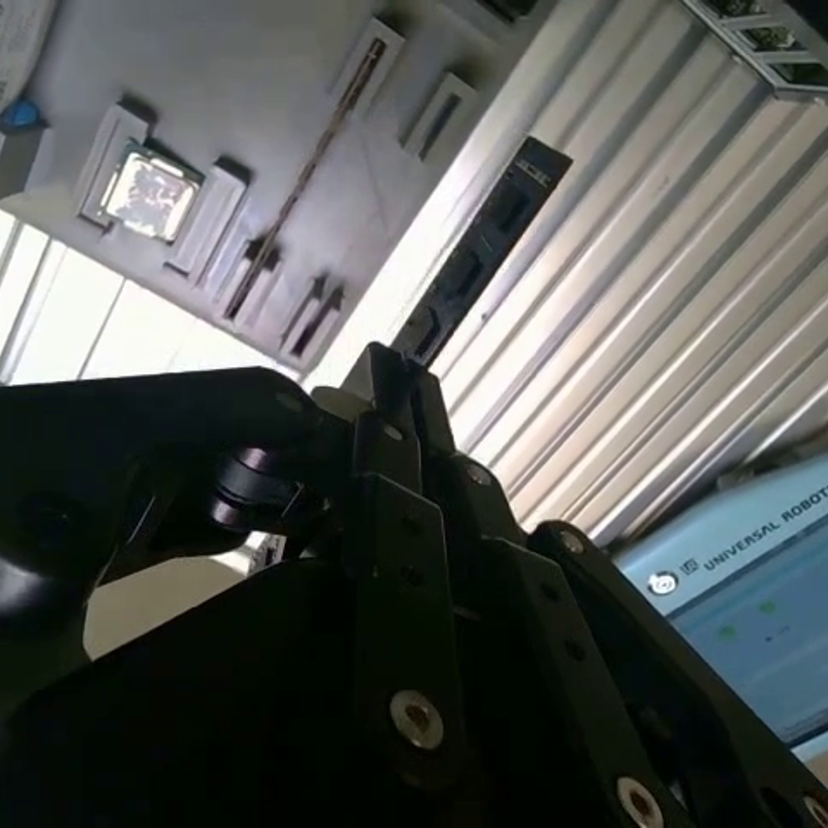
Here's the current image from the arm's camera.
The ram, length end to end, in cm? Spell it out. Answer: five centimetres
